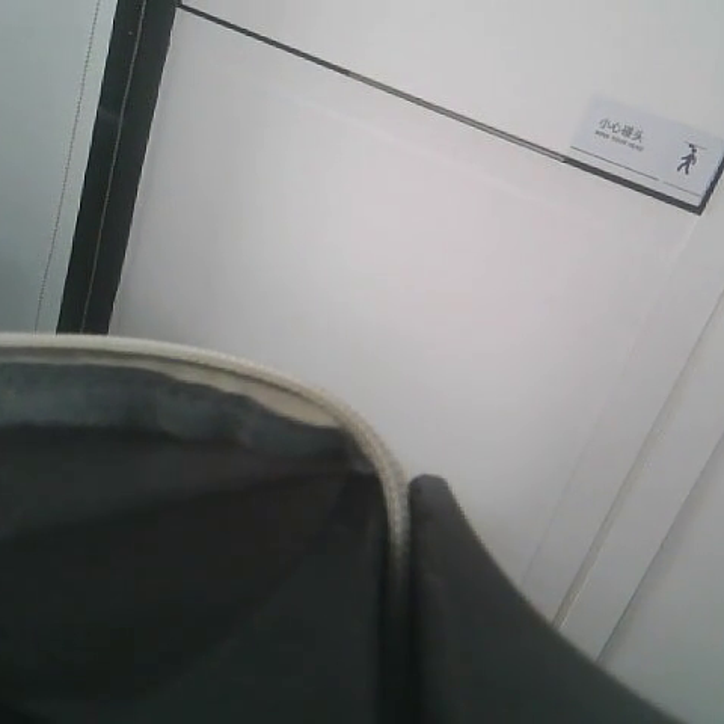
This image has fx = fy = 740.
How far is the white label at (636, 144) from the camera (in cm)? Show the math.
Real size ≈ 13.5 cm
Opposite edges: (580, 122), (714, 175)
Apparent size = √((714 - 580)² + (175 - 122)²) = 144 px
Distance = focal length × real size / apparent size = 740 × 13.5 / 144 = 69.4 cm
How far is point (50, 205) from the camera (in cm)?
92.0
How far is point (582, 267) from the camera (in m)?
0.773
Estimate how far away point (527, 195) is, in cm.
77.5
